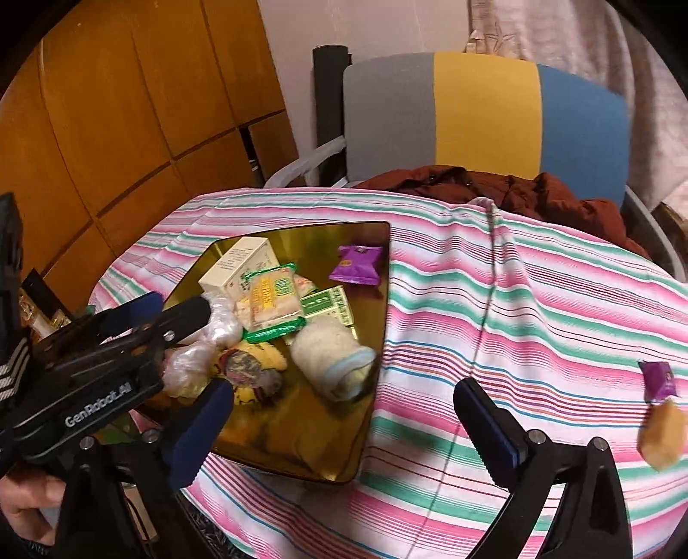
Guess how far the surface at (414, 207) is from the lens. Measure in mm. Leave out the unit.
412

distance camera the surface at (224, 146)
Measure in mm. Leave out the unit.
956

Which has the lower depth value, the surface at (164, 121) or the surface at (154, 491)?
surface at (154, 491)

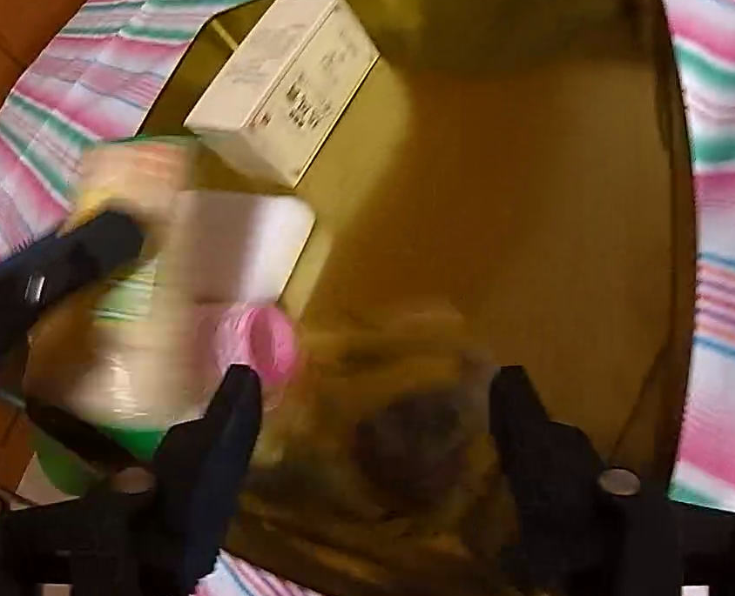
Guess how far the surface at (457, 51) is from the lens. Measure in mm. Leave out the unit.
265

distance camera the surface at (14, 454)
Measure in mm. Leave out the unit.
935

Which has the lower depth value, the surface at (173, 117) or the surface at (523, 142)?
surface at (523, 142)

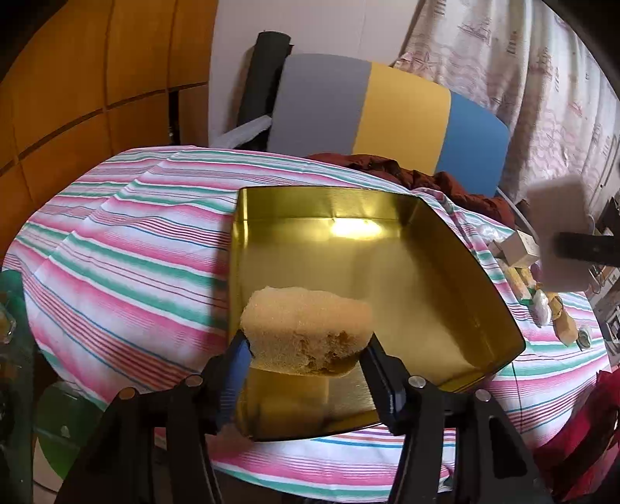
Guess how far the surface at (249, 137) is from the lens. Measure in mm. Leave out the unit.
732

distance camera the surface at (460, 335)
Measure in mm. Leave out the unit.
221

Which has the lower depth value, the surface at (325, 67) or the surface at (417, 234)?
surface at (417, 234)

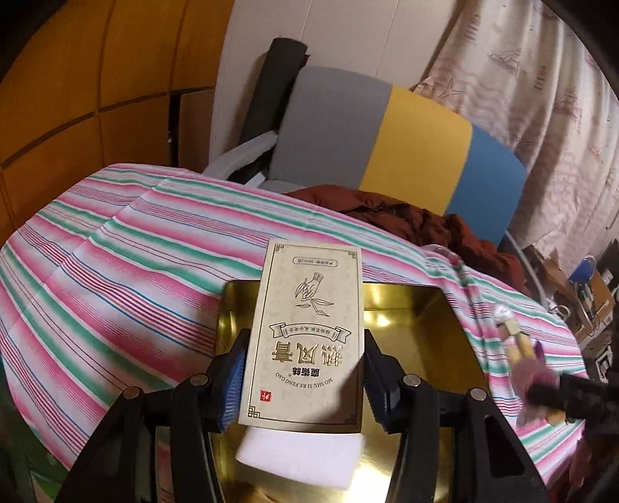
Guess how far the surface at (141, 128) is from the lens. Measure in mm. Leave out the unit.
624

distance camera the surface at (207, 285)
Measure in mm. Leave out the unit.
274

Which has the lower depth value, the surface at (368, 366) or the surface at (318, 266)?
surface at (368, 366)

